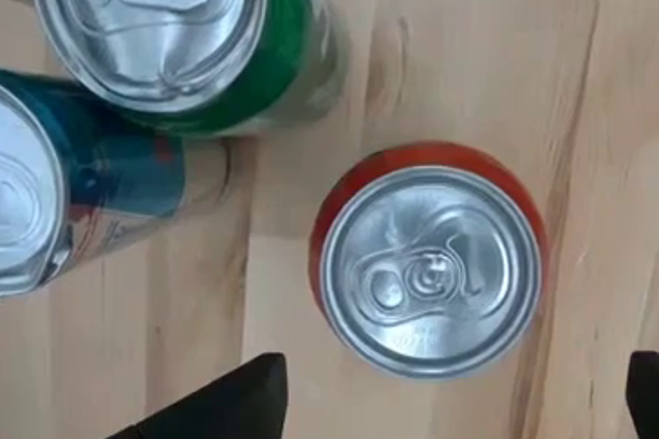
From the camera's perspective, should a hand pushing the green can at (181,18) sideways away from the gripper start on its right or left side? right
Would a hand coming straight in from the right edge of the frame pass the green can at (181,18)'s horizontal position before reaching the red can at (430,279)'s? no
